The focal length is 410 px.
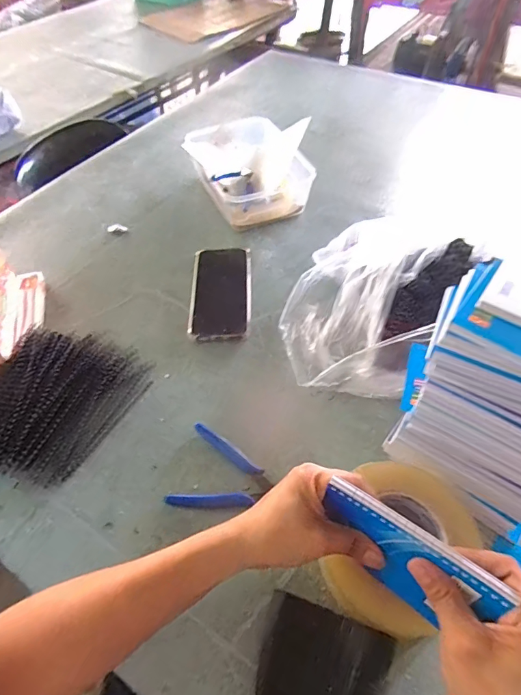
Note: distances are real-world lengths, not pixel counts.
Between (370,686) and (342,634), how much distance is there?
0.04 metres

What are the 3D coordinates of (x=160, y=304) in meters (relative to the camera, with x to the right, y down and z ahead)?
(-0.142, -0.061, 0.581)

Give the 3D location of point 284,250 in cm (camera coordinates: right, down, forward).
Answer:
(3.8, -15.5, 65.5)

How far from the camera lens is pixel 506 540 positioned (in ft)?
1.24

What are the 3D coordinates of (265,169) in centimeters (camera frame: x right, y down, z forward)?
(0.9, -31.1, 71.6)

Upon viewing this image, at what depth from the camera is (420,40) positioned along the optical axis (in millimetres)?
1427

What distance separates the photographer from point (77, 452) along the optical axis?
45.3 centimetres

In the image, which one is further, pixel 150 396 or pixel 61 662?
pixel 150 396

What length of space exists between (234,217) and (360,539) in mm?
530

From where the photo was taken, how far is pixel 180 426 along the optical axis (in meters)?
0.47

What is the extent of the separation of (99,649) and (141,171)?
810 millimetres

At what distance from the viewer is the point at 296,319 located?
1.756ft

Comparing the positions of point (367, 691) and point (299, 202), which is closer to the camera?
point (367, 691)

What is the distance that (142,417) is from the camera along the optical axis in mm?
474

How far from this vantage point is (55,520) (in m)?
0.41

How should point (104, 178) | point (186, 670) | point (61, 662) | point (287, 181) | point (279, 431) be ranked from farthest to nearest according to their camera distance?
1. point (104, 178)
2. point (287, 181)
3. point (279, 431)
4. point (186, 670)
5. point (61, 662)

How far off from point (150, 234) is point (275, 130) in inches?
11.84

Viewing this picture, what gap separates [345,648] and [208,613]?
0.387ft

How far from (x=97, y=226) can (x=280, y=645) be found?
0.67 metres

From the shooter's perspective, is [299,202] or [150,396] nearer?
[150,396]

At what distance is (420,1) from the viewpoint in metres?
1.73

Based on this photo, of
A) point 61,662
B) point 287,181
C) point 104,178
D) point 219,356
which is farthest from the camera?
point 104,178

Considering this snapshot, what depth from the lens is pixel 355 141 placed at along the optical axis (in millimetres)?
874
